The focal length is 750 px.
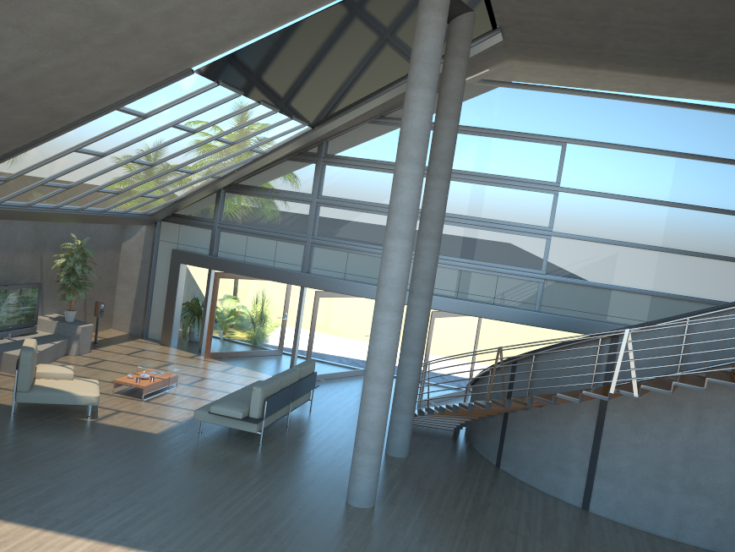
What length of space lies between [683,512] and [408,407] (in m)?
4.12

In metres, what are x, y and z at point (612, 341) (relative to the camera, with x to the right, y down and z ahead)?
(3.42, 0.92, 10.45)

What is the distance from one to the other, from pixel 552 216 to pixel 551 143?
1457 millimetres

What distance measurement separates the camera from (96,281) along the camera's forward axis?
57.9 ft

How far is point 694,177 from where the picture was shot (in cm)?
1470

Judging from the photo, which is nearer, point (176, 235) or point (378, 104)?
point (378, 104)

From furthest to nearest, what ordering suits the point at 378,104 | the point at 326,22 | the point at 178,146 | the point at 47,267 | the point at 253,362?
1. the point at 253,362
2. the point at 47,267
3. the point at 378,104
4. the point at 178,146
5. the point at 326,22

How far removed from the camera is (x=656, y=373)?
33.1 feet

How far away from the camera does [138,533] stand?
313 inches

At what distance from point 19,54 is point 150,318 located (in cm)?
1088

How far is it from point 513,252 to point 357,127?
4192 millimetres

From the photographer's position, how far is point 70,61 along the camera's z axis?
8420 millimetres

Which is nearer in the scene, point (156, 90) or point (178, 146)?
point (156, 90)

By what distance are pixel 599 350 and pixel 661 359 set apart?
82cm

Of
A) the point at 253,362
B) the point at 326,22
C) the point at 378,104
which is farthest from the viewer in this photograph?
the point at 253,362

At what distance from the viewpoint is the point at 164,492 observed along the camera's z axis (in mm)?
9117

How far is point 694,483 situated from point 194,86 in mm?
8579

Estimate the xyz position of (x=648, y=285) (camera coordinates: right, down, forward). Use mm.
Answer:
(5574, 185, 14913)

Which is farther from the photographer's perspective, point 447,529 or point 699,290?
point 699,290

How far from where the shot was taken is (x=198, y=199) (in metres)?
17.0

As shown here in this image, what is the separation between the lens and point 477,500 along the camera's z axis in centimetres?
1040

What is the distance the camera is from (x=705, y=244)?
14767mm

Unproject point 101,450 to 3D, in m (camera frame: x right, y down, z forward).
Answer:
(-3.64, 2.39, 10.23)
